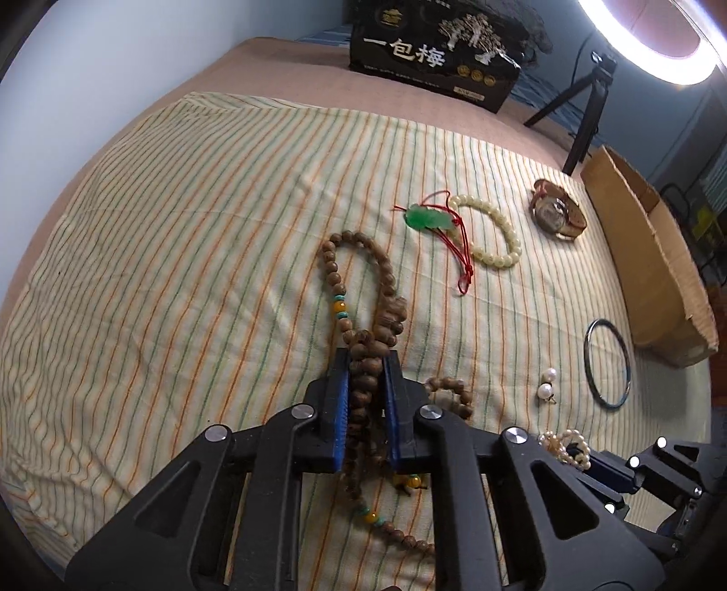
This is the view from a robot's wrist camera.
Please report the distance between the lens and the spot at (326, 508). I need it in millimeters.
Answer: The range from the camera to the spot at (326, 508) is 88 mm.
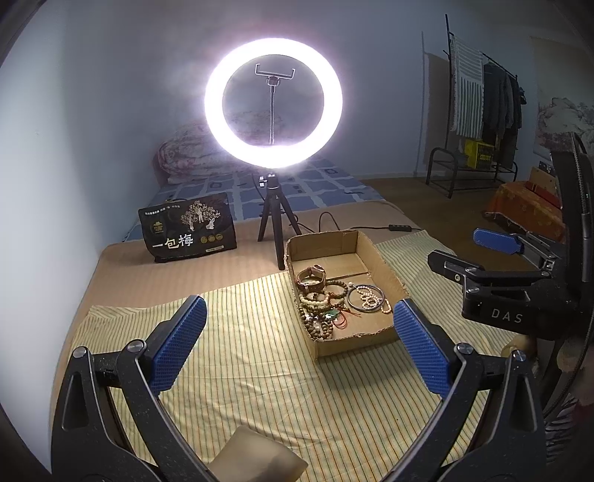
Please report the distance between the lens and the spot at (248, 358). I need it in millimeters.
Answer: The range from the camera to the spot at (248, 358) is 303 mm.
